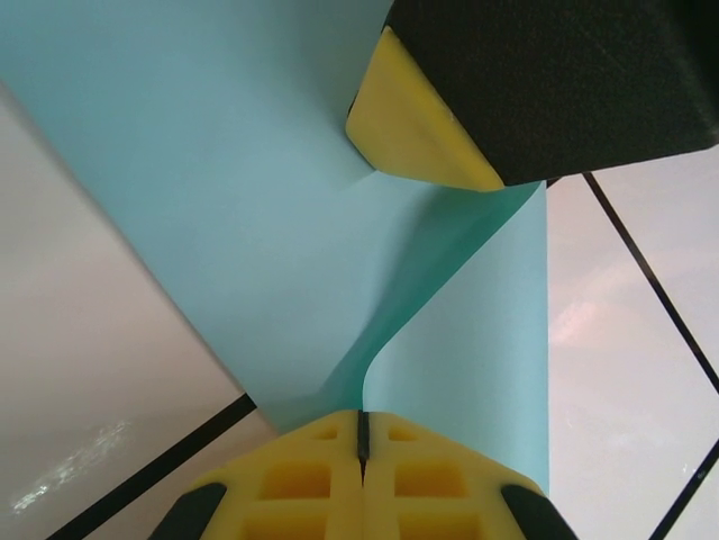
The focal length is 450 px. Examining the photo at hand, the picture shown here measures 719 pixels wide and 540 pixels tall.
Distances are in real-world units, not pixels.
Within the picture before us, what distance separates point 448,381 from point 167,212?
0.076 metres

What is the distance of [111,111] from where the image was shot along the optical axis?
0.095 meters

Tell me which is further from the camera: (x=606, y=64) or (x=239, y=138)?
(x=239, y=138)

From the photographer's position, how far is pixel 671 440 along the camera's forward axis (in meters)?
0.134

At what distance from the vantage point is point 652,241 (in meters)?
0.146

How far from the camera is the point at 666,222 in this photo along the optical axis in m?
0.150

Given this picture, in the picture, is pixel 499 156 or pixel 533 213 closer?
pixel 499 156

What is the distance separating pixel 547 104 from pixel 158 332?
84mm

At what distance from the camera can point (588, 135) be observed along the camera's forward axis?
71 millimetres

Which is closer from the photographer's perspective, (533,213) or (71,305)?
(71,305)

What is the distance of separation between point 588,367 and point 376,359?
67 millimetres

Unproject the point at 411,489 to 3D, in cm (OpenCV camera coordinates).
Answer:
(0.9, 3.6, 7.3)

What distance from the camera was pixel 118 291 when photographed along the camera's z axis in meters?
0.090

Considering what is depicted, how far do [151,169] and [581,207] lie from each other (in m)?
0.122

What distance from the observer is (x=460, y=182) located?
3.52 inches

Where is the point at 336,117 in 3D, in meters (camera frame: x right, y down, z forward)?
(-0.005, -0.040, 0.114)

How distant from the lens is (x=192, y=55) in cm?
10.4
